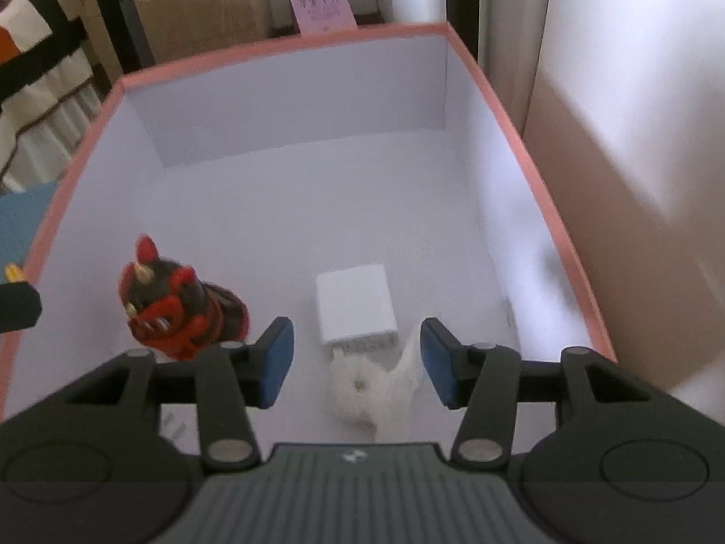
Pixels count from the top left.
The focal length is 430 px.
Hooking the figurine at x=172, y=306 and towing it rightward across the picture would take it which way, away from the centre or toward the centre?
Toward the centre
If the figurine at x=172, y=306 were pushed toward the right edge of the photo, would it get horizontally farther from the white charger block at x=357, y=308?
No
